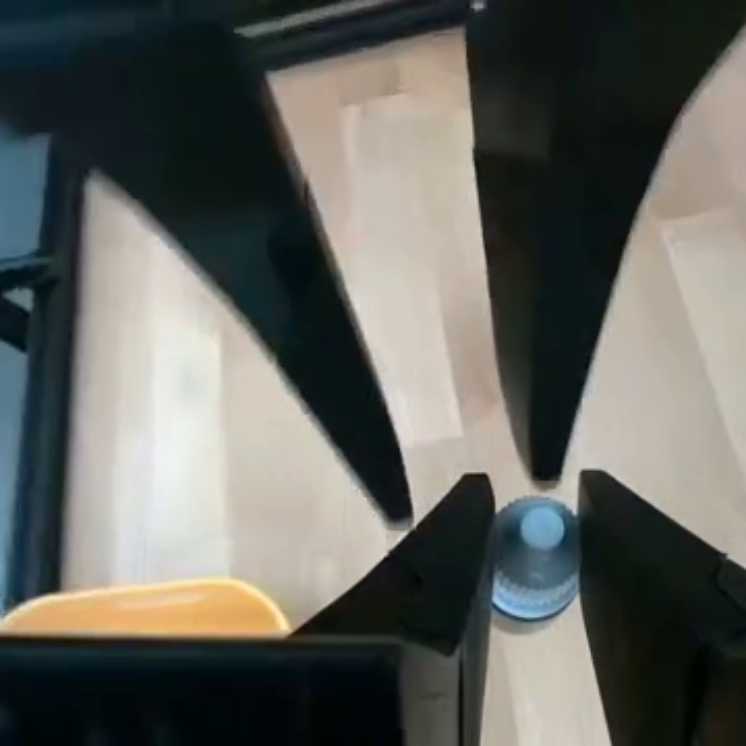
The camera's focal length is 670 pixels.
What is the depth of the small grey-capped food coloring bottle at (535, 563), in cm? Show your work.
Physical size ≈ 1.9 cm
Endpoints: (535, 496), (535, 622)
Size in the image = 622 − 496 = 126 px
Depth = focal length × physical size ÷ size in the image = 670 × 1.9 ÷ 126 = 10.1 cm
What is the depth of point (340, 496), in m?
0.375
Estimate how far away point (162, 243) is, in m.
0.459
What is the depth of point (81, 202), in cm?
48.3
